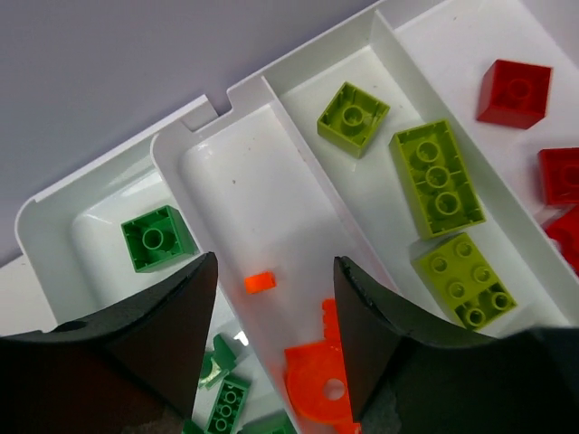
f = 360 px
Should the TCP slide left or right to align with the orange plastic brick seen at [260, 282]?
left
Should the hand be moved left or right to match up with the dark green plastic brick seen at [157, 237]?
left
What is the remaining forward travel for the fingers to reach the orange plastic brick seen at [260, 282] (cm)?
roughly 2.4 centimetres
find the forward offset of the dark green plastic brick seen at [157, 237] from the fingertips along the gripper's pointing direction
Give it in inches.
roughly 2.0 inches
